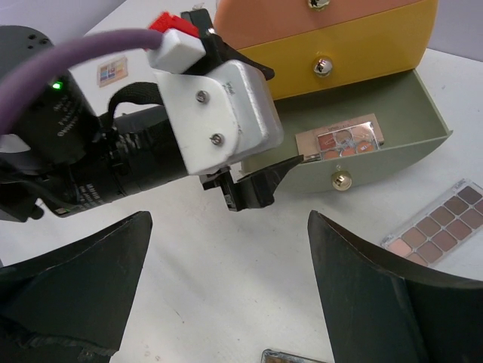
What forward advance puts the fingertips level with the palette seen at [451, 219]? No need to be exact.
0.10 m
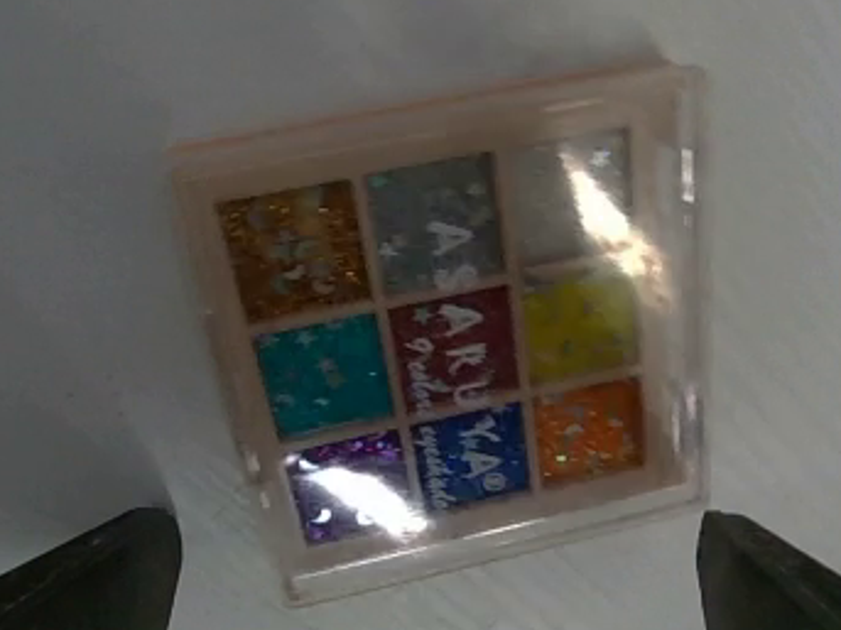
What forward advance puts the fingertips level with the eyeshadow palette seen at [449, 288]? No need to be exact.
0.02 m
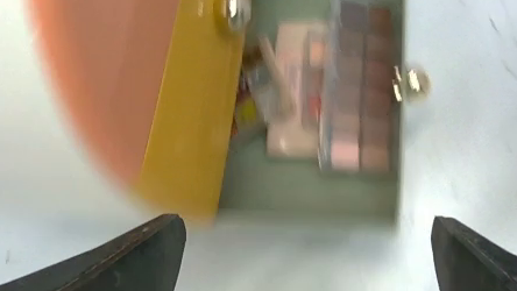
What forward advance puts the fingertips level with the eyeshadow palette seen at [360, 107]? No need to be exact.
0.15 m
